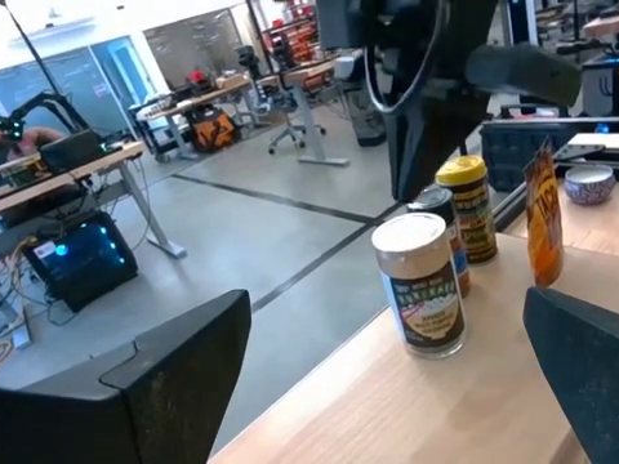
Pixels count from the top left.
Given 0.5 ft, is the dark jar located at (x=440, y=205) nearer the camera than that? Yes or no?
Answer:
no
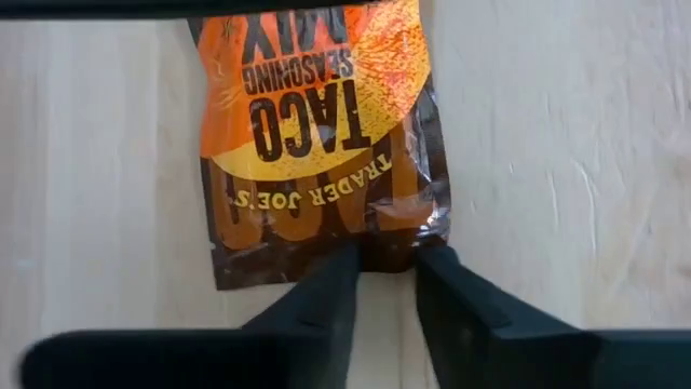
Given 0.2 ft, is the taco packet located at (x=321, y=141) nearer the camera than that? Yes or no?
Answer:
no
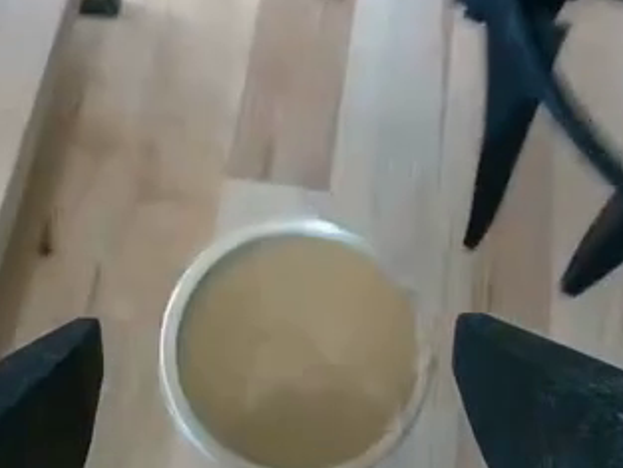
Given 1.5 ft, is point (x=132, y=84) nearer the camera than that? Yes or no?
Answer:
yes
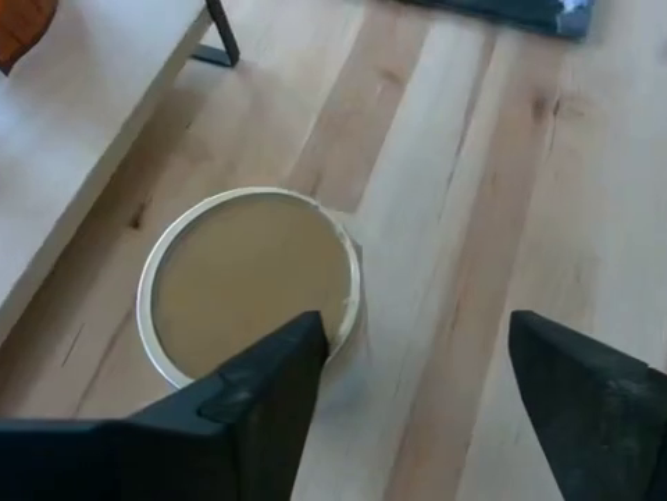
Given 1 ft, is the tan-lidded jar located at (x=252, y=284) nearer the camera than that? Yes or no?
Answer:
yes
